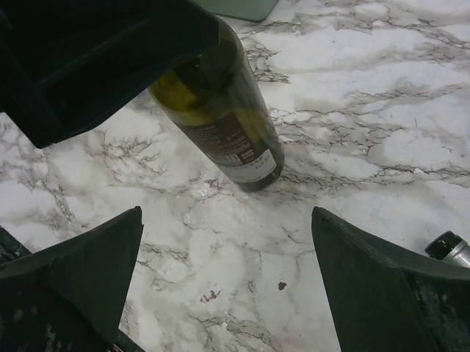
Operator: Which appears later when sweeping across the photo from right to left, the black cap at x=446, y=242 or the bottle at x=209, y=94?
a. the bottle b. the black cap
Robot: a
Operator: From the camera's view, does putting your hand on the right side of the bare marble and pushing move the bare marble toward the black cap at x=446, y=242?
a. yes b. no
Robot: b
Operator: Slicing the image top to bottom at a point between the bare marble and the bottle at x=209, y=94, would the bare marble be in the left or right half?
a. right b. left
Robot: a
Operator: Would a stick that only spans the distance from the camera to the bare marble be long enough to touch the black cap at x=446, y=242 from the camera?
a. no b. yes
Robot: b
